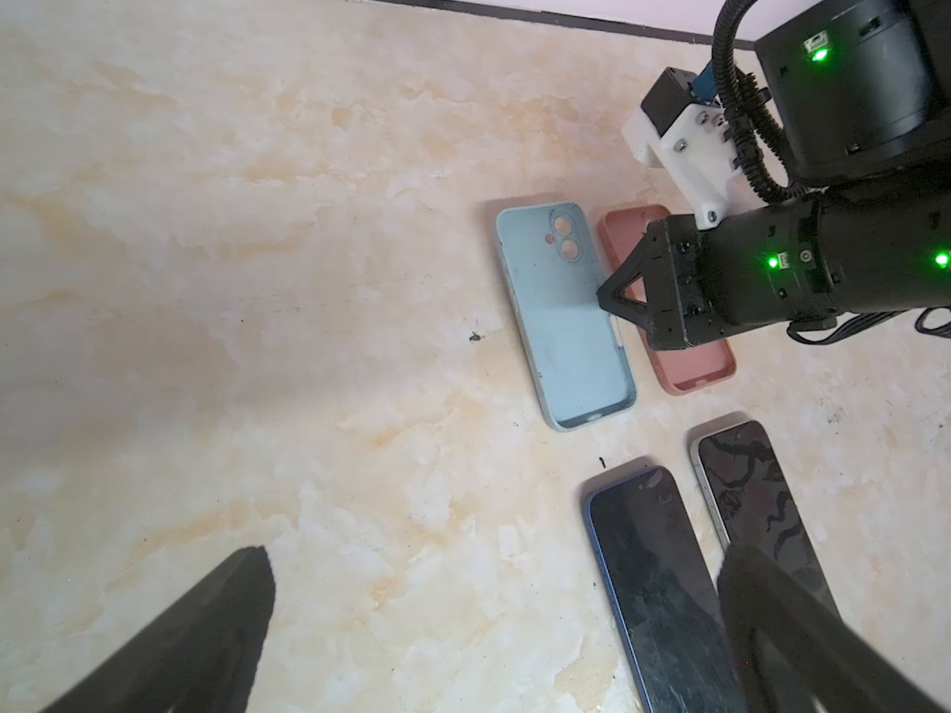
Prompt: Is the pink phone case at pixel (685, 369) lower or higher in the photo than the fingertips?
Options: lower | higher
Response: higher

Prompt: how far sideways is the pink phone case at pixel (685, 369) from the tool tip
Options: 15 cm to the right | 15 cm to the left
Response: 15 cm to the right

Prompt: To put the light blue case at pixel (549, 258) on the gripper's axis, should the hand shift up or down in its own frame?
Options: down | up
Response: down

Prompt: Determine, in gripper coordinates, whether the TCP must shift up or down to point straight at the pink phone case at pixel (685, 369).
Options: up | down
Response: down

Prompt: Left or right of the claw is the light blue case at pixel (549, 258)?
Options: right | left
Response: right

